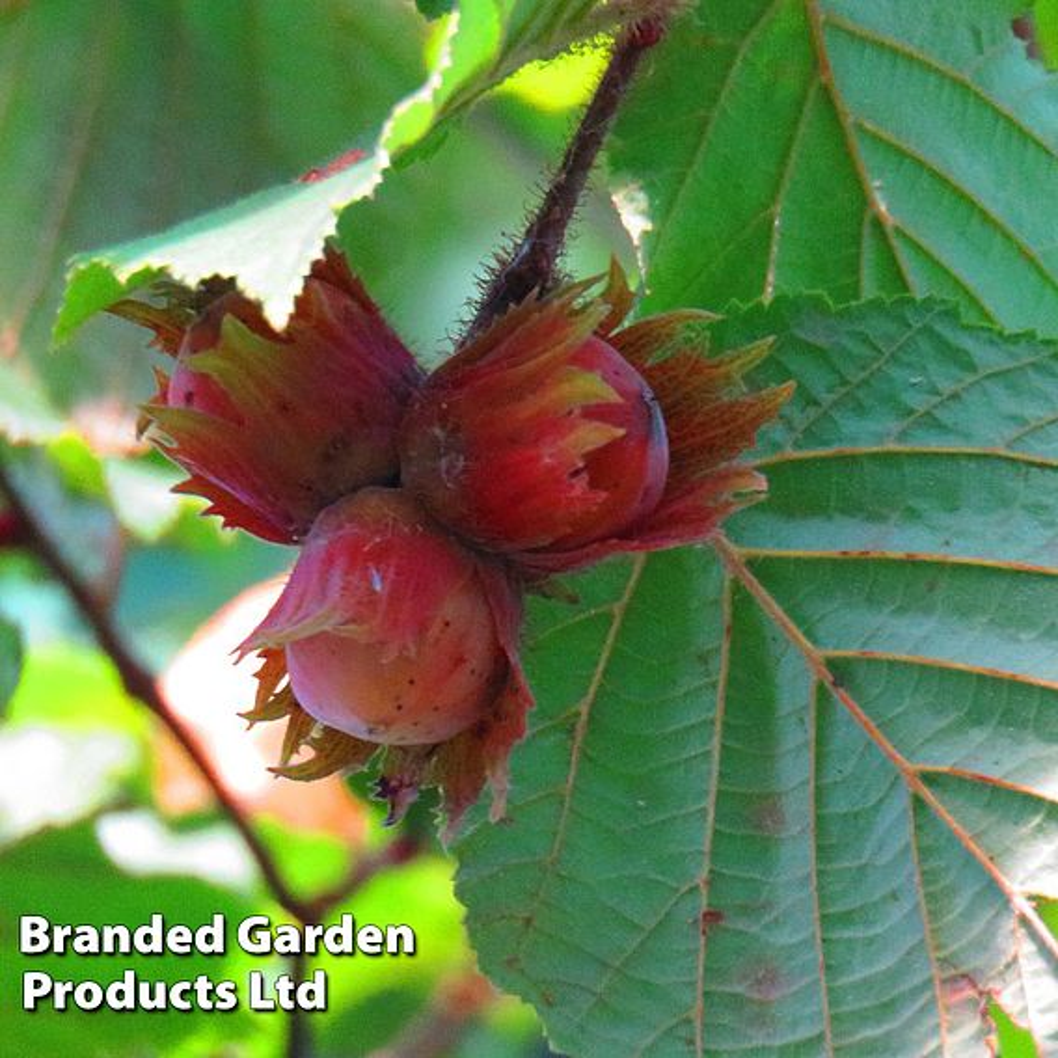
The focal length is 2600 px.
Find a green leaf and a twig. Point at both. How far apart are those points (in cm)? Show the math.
Green leaf: pixel (224, 248), depth ≈ 19.4 cm
Twig: pixel (567, 185), depth ≈ 22.5 cm
Gap across the image ≈ 2.7 cm
Depth gap = 22.5 - 19.4 = 3.1 cm
Straight-line distance = sqrt(gap across the image^2 + depth gap^2) = sqrt(2.7^2 + 3.1^2) = 4.1 cm
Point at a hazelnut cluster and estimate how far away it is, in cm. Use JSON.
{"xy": [440, 500], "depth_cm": 20.8}
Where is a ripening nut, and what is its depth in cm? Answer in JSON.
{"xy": [583, 434], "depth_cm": 20.1}
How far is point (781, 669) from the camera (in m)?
0.250
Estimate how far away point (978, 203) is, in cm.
27.6
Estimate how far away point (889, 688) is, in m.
0.248
